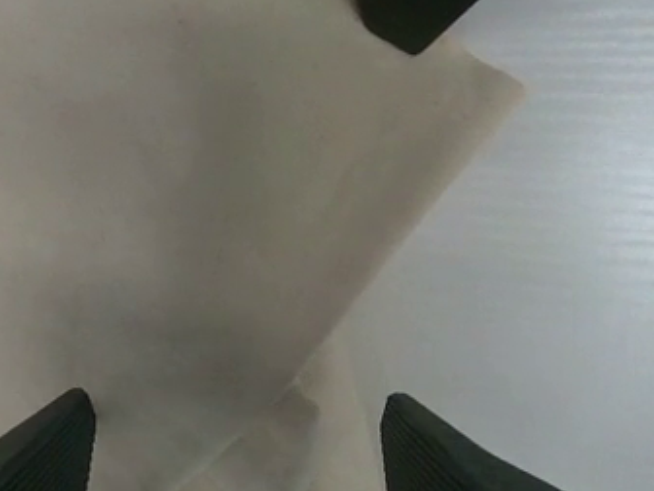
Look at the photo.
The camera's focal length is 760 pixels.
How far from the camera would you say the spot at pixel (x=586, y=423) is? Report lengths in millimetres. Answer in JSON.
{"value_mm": 206}
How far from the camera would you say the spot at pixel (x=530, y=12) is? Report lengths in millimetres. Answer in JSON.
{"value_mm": 179}
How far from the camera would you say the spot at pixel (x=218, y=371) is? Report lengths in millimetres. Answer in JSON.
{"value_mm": 169}
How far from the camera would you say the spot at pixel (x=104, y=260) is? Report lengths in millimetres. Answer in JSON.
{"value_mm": 166}
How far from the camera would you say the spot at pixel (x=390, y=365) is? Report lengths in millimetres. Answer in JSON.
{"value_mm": 211}
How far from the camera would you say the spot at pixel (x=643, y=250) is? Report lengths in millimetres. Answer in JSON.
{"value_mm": 190}
